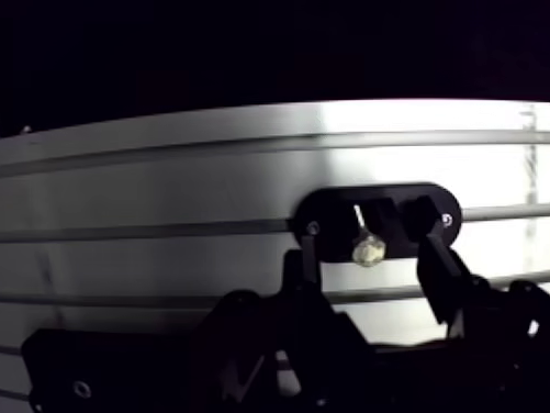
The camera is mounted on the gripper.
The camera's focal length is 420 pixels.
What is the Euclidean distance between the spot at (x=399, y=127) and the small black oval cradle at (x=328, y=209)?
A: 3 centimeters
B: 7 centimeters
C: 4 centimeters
B
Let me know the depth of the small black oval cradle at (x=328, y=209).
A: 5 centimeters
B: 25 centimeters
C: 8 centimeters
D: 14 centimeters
B
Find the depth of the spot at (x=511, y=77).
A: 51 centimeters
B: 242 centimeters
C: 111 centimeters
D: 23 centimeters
D
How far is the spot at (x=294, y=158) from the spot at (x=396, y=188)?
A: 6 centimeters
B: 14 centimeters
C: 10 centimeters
A
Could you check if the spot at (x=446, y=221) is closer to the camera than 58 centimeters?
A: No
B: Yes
B
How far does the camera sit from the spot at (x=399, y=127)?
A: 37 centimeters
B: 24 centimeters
B
